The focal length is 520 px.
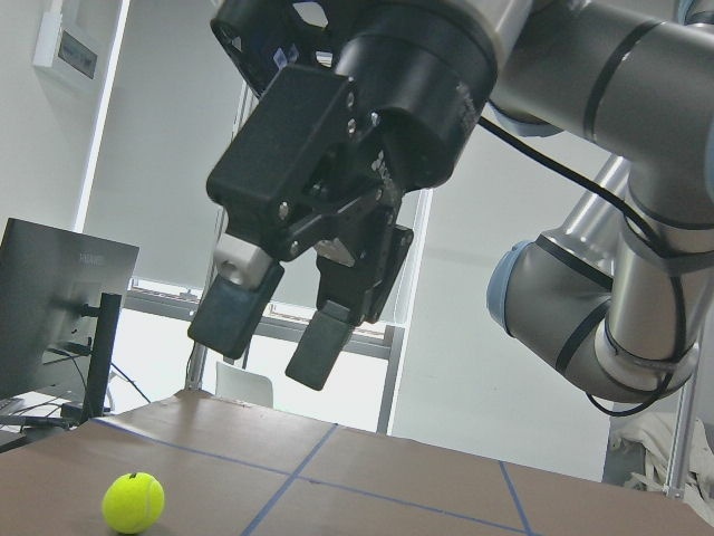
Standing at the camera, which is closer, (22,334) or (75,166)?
(22,334)

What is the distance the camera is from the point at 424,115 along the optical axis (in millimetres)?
235

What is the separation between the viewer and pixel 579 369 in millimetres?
487

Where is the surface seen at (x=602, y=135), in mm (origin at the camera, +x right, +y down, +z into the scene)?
(146, -80, 307)

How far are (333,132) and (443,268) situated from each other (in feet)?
7.383

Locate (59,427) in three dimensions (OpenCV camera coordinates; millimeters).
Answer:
(-612, 323, 1062)

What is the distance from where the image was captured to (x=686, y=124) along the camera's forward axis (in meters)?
0.271

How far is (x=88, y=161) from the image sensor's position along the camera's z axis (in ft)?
8.553

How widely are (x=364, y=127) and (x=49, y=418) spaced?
113.9 cm

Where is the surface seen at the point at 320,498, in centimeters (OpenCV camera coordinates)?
(-5.7, 36.0, 81.7)

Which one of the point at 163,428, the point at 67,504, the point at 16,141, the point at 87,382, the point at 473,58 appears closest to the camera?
the point at 473,58

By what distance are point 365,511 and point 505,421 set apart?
171.5 centimetres

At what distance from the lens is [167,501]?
709 mm

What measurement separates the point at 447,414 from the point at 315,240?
7.553 feet

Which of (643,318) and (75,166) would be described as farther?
(75,166)

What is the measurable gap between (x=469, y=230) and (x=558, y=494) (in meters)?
1.507

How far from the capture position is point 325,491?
846 mm

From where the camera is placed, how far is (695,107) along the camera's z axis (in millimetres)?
266

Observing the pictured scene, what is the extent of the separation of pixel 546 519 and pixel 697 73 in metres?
0.849

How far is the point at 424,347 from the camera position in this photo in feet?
7.915

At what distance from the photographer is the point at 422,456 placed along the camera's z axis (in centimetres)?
114.0

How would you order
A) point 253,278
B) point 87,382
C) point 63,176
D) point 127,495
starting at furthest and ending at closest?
point 63,176 > point 87,382 > point 127,495 > point 253,278

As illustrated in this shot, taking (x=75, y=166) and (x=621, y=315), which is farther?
(x=75, y=166)
